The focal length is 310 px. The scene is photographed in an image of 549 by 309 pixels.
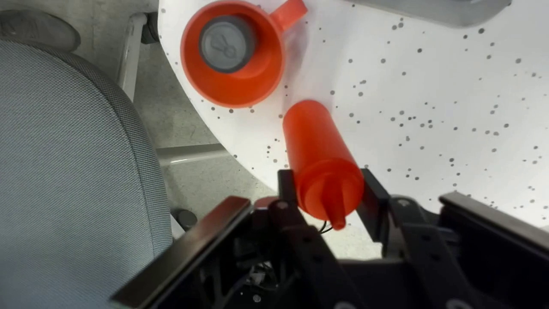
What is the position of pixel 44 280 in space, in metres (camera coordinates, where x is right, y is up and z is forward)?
(-0.339, -0.186, 0.465)

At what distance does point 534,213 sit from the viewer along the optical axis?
252 millimetres

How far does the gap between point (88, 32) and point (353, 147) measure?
80.1 centimetres

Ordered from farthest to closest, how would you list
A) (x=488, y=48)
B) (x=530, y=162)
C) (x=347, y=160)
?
(x=530, y=162)
(x=488, y=48)
(x=347, y=160)

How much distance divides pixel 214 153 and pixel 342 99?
1.708 feet

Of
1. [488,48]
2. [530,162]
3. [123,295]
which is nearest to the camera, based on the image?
[123,295]

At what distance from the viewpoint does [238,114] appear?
0.767ft

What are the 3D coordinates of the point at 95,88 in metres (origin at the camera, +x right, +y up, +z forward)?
(-0.200, 0.074, 0.352)

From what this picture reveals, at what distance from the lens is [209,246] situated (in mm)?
99

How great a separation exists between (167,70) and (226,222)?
766 millimetres

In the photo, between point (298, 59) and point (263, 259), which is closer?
point (263, 259)

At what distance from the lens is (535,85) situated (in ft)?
0.69

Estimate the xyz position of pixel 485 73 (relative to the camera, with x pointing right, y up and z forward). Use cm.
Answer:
(13.9, 5.4, 20.8)

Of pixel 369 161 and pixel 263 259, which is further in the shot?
pixel 369 161

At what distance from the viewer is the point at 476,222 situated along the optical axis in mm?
111

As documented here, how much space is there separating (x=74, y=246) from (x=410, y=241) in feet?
1.53

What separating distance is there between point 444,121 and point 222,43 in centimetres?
16.5

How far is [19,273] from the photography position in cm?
46.5

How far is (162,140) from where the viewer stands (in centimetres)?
88.2

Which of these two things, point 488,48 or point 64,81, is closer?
point 488,48

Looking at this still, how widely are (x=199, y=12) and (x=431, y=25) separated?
0.14 metres

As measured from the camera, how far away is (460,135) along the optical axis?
0.748 feet

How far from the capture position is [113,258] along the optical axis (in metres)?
0.43
